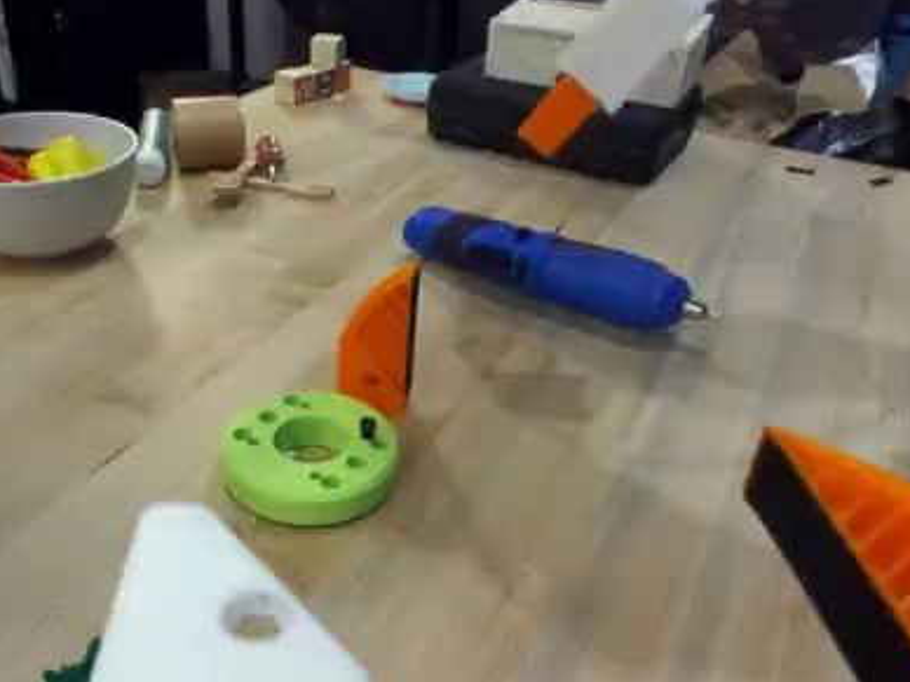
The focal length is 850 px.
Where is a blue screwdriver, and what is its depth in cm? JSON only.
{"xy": [606, 282], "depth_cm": 54.3}
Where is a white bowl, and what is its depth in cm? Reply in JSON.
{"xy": [31, 219], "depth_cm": 56.4}
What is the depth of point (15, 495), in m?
0.415
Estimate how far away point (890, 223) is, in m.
0.722
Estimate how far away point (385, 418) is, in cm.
43.8
